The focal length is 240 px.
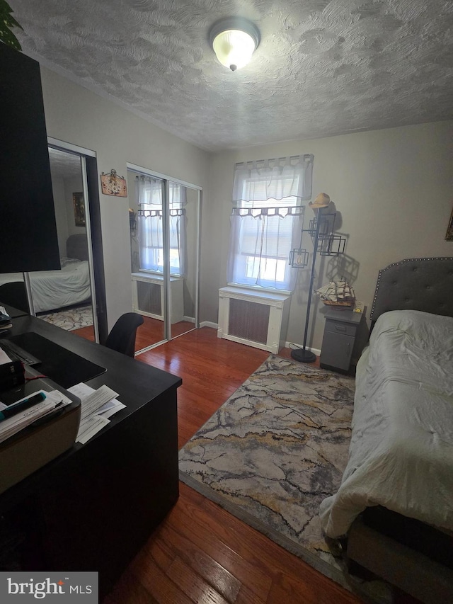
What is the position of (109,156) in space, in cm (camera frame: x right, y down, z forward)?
(-108, -134, 222)

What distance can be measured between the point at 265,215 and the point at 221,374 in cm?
202

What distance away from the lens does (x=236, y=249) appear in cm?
338

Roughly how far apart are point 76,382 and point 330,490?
5.10 ft

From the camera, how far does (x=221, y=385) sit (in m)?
2.40

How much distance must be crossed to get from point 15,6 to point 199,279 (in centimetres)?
287

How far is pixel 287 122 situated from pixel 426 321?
229 cm

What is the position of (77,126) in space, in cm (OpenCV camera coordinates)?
(-121, -142, 195)

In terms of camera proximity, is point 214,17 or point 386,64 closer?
point 214,17

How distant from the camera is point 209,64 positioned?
1606mm

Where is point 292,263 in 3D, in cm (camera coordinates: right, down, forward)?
(83, -49, 300)

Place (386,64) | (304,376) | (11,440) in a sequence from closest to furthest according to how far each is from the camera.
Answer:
(11,440)
(386,64)
(304,376)

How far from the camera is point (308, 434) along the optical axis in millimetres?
1827

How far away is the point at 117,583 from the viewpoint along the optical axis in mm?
1011

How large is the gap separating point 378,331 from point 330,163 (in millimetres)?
1891

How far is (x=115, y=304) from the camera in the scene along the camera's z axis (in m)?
2.49

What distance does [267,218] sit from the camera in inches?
121

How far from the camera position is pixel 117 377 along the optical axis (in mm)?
1099

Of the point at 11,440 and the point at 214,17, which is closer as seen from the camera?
the point at 11,440

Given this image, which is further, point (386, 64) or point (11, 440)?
point (386, 64)

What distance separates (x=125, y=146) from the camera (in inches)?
92.0

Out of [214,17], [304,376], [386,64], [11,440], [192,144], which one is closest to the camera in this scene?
[11,440]

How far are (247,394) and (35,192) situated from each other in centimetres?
211
